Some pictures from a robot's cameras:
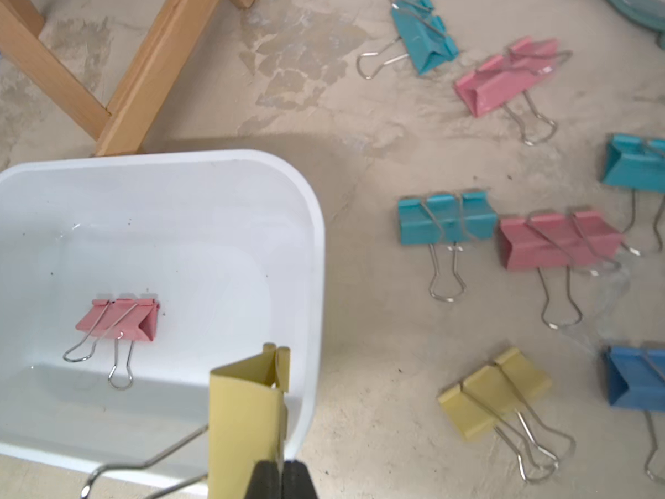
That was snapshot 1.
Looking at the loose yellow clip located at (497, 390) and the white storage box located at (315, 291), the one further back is the loose yellow clip.
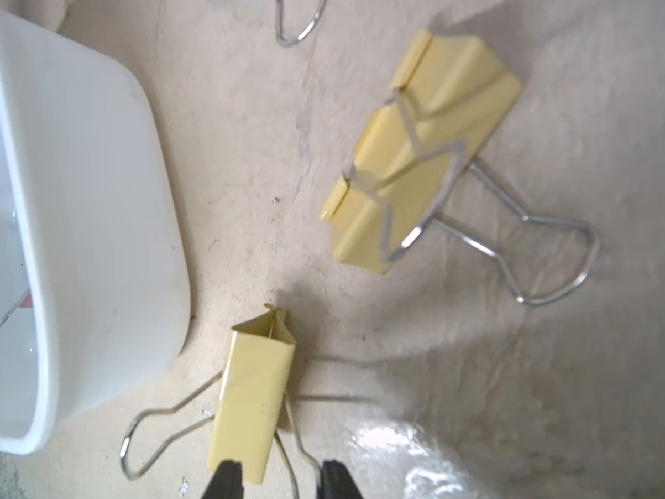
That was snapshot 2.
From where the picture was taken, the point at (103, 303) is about 0.11 m away.
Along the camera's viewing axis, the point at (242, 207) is 0.14 m out.
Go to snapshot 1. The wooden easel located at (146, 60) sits 0.25 m from the camera.
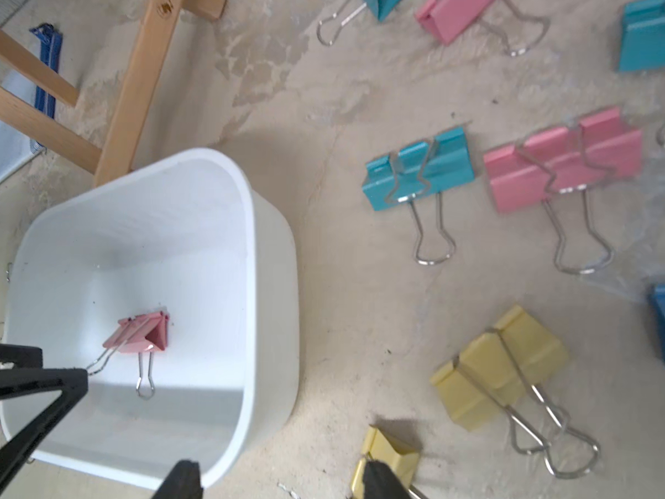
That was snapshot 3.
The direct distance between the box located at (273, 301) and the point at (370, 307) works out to 0.06 m.
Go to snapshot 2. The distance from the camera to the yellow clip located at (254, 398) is 0.11 m.
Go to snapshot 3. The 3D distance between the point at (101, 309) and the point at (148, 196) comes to 0.13 m.
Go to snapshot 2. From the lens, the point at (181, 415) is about 0.17 m away.
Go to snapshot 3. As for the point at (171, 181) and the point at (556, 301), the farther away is the point at (171, 181).
